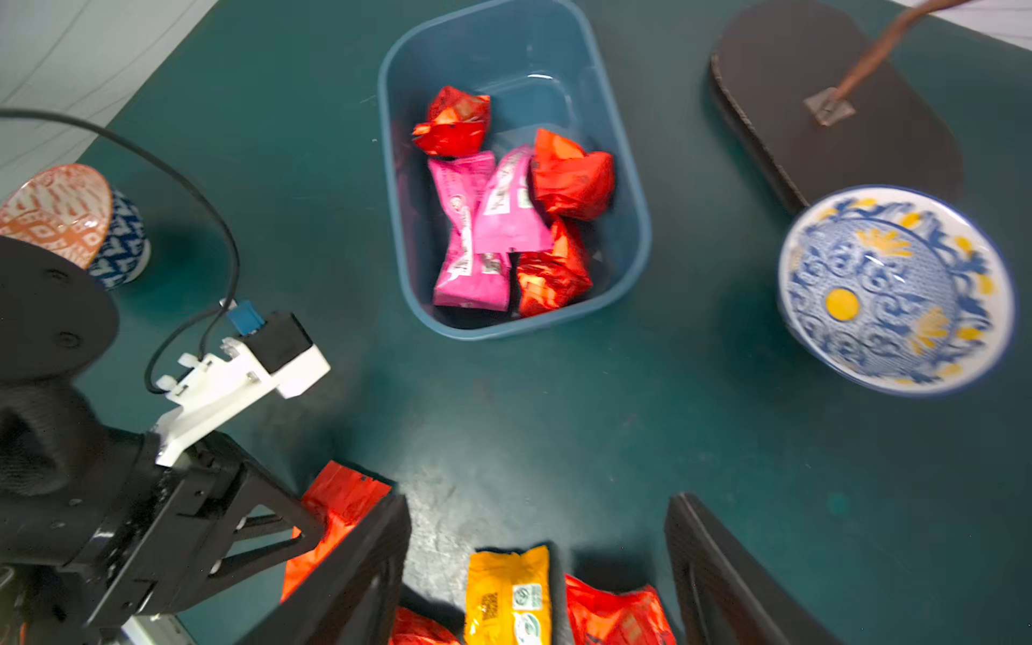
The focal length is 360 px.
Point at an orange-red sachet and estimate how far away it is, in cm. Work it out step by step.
Position in the image: (610, 619)
Edge pixels: (567, 609), (662, 609)
Span in the image = 662 − 567 = 95 px
Actual span ≈ 6.0 cm
Distance from the camera = focal length × actual span / span in the image = 360 × 6.0 / 95 = 22.7 cm
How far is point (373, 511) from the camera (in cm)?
8.4
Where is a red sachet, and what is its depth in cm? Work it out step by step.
Position in the image: (453, 133)
Edge pixels: (444, 156), (460, 91)
Span in the image = √((460 − 444)² + (156 − 91)²) = 67 px
Actual span ≈ 5.6 cm
Distance from the camera = focal length × actual span / span in the image = 360 × 5.6 / 67 = 30.1 cm
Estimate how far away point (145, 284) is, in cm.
34.7
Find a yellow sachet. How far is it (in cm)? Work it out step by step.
Position in the image: (507, 589)
Edge pixels: (466, 595), (549, 595)
Span in the image = 549 − 466 = 83 px
Actual span ≈ 5.4 cm
Distance from the camera = focal length × actual span / span in the image = 360 × 5.4 / 83 = 23.4 cm
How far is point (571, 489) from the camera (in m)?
0.26
